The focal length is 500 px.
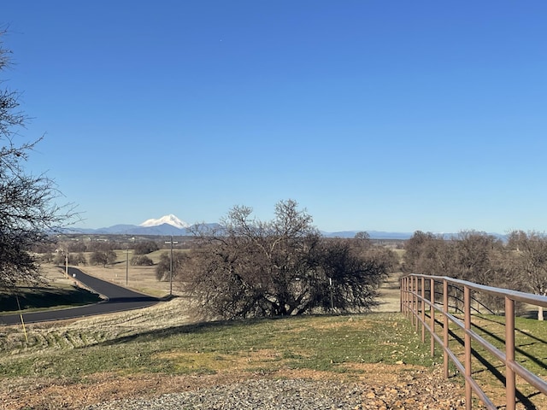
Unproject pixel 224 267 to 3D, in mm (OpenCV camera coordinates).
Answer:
(-2475, 3163, 25344)

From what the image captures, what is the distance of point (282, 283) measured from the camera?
83.4 feet

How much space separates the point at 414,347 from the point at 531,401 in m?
3.61

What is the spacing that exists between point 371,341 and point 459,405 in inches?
187

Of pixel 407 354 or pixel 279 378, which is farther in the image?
pixel 407 354

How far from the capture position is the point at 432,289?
7469 millimetres

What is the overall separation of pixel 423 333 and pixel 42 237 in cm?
897

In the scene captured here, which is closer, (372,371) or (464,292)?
(464,292)

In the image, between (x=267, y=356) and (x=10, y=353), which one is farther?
(x=10, y=353)

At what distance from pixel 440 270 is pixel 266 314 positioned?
55.0ft

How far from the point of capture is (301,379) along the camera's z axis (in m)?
6.59

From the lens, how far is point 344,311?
26688mm

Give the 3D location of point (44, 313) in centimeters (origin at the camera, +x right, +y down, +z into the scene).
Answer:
(-1962, 935, 4319)

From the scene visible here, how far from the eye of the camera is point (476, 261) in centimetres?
3509

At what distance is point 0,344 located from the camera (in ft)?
71.8

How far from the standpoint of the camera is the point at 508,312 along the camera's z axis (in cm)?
320

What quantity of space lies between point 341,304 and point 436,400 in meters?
21.7

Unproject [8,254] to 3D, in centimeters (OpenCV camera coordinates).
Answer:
(-613, 116, 1166)

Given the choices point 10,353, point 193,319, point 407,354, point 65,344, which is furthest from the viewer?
point 193,319

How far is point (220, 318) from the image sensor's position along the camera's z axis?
25188 mm

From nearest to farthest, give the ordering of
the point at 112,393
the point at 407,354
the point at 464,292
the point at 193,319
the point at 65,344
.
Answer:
the point at 464,292 < the point at 112,393 < the point at 407,354 < the point at 65,344 < the point at 193,319

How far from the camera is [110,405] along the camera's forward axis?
567 cm

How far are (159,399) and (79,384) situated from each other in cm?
174
